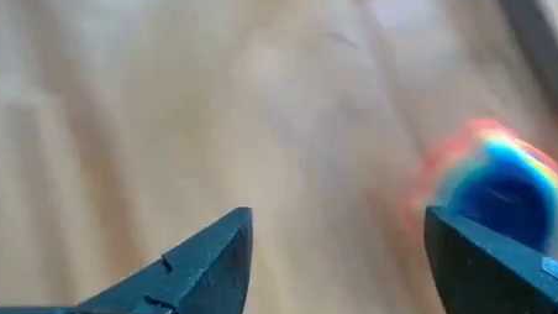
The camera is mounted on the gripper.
<question>Okay, how far behind point (504, 161) does point (369, 298) sit?
[1] 16.0 centimeters [2] 8.1 centimeters</question>
<answer>2</answer>
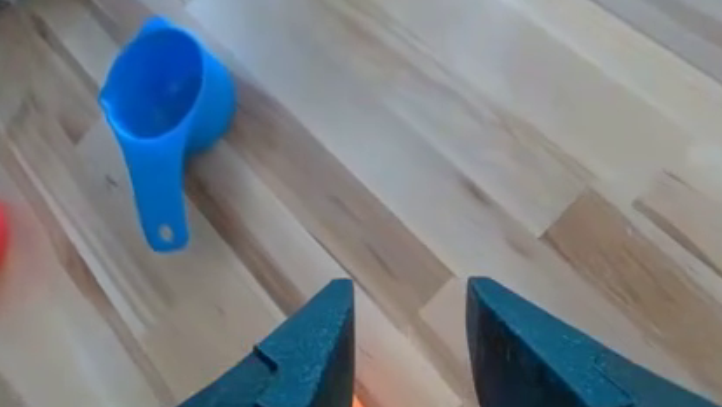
<question>Okay, how far behind point (532, 198) does point (187, 322) sit?
[1] 8.3 centimeters [2] 5.5 centimeters [3] 2.4 centimeters [4] 3.6 centimeters</question>
<answer>2</answer>
